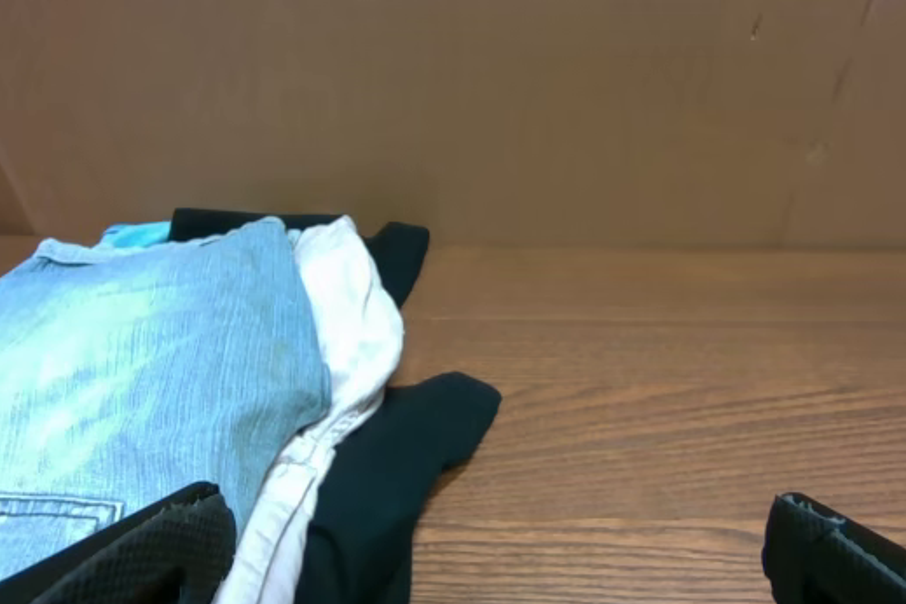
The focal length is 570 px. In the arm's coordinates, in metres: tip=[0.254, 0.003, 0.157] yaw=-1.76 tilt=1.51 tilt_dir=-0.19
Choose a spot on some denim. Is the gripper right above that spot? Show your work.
Denim: at (96, 391)
Spot straight below the gripper: below the picture
Gap right in the picture ≈ -0.191 m
Gap up in the picture ≈ 0.151 m
Picture right, in the arm's axes = (cos(yaw), sin(yaw)) = (cos(-1.76), sin(-1.76)) = (-0.188, -0.982)
Picture up, in the arm's axes = (-sin(yaw), cos(yaw)) = (0.982, -0.188)
Move = gap right × picture right + gap up × picture up = -0.191 × (-0.188, -0.982) + 0.151 × (0.982, -0.188) = (0.184, 0.159) m
New position = tip + move = (0.254, 0.003) + (0.184, 0.159) = (0.438, 0.162) m
Length of the move = √(0.184² + 0.159²) = 0.243 m
Lined up (within 0.02 m)? 0.243 ≥ 0.02, so no
